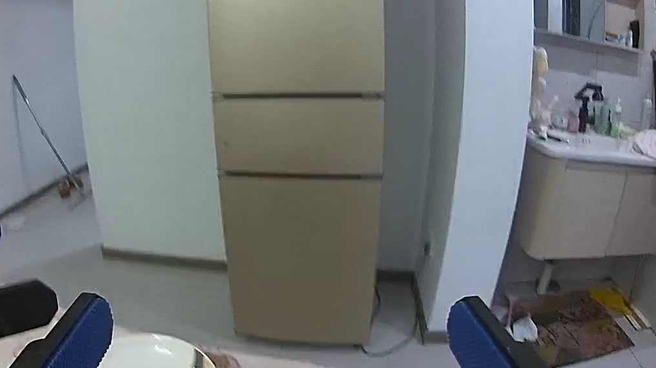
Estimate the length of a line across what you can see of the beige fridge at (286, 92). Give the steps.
True size ~ 51.7 cm
Edges: (212, 95), (383, 89)
Size in pixels = sqrt((383 - 212)**2 + (95 - 89)**2) = 171 px
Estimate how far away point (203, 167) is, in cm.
187.7
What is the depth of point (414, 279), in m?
1.802
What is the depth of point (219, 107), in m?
1.210
